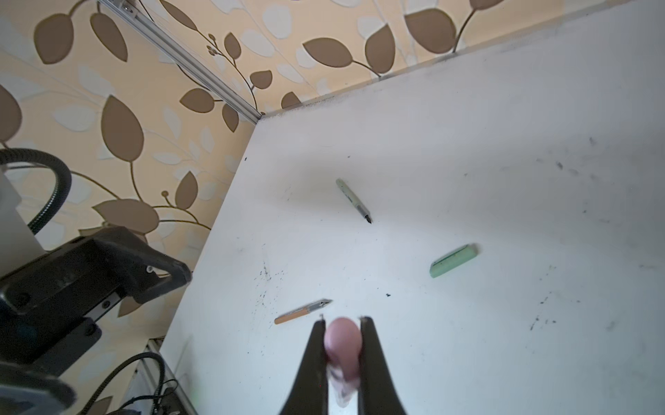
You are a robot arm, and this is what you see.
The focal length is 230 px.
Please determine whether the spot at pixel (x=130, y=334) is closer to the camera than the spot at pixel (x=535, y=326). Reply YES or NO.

NO

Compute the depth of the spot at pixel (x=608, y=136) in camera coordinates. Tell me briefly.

Estimated at 25.2 centimeters.

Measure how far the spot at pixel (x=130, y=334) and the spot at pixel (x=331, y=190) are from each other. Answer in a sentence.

That's roughly 68.7 centimeters.

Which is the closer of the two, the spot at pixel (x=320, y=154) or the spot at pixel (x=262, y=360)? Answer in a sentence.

It's the spot at pixel (x=262, y=360).

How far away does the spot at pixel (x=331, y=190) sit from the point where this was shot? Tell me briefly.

47.0 centimeters from the camera.

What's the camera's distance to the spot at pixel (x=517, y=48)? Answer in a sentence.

The camera is 35.4 centimeters from the spot at pixel (x=517, y=48).

